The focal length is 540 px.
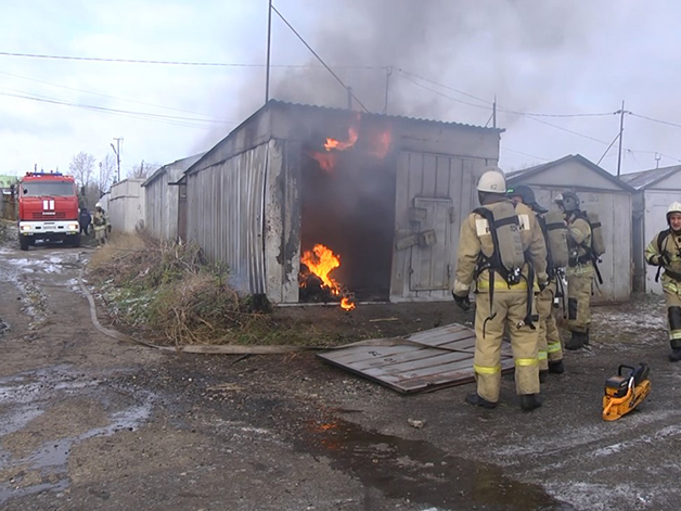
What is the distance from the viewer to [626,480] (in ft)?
10.4

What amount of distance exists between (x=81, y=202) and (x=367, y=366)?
755 inches

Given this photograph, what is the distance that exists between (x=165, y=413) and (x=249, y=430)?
0.84 meters

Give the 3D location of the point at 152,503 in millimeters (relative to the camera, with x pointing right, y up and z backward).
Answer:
(-1022, -1350, -2933)

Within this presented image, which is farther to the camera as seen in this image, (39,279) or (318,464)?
(39,279)

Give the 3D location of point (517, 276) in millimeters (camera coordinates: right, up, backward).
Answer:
(1486, -173, -4475)

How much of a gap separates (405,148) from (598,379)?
4324 millimetres

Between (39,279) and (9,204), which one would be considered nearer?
(39,279)

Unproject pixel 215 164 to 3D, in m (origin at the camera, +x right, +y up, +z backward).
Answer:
(-2.41, 1.75, -10.37)

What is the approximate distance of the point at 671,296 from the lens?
20.9ft

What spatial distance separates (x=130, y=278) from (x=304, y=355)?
19.9 ft

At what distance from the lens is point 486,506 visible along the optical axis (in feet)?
9.47

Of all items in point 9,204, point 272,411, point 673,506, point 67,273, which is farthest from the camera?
point 9,204

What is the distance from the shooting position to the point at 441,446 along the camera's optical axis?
12.3ft

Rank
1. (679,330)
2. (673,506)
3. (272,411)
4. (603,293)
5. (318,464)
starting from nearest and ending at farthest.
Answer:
(673,506) < (318,464) < (272,411) < (679,330) < (603,293)

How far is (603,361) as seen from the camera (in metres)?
6.23

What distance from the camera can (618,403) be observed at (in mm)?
4106

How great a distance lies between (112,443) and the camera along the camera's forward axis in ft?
12.5

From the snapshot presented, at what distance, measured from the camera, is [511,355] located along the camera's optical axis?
20.1 feet

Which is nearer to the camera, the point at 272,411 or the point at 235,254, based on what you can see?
the point at 272,411

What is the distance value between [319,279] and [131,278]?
499 centimetres

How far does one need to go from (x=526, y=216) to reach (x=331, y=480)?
2829 mm

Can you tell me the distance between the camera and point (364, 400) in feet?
15.7
